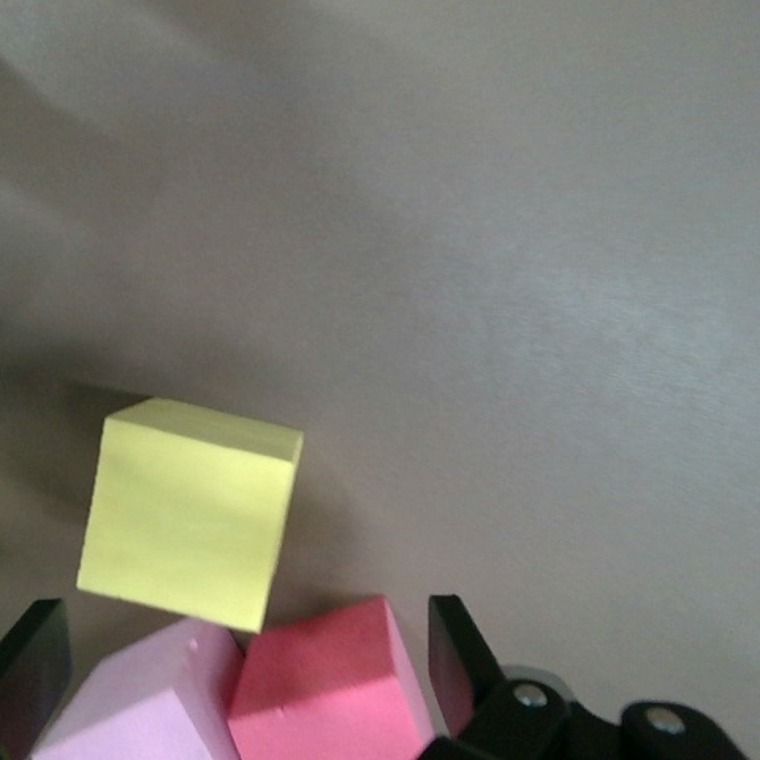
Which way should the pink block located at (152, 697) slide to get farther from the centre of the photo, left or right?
left

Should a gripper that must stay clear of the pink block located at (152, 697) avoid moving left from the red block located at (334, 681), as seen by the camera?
yes

